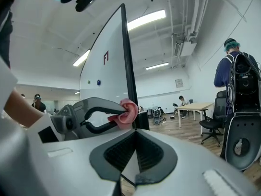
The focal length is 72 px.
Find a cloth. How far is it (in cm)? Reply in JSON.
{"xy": [127, 112], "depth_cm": 14.2}
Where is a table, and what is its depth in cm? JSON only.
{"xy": [198, 107], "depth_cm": 171.3}
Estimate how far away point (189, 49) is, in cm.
225.3
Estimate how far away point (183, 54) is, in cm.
265.2
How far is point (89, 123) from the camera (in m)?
0.119
